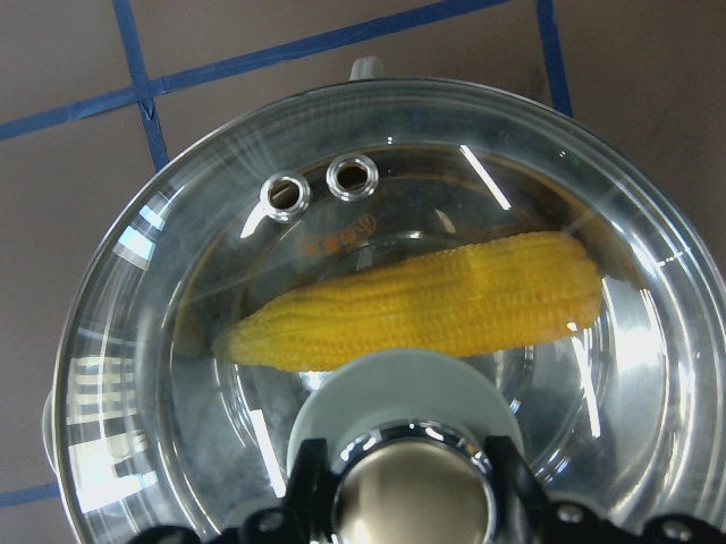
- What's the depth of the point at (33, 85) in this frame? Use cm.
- Somewhere near 32.3 cm.
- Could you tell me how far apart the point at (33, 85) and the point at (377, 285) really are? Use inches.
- Roughly 10.2 in in a straight line.
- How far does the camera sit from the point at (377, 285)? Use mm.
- About 236 mm from the camera.
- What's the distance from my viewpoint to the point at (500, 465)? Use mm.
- It's about 139 mm away.
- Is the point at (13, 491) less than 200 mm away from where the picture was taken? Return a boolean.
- false
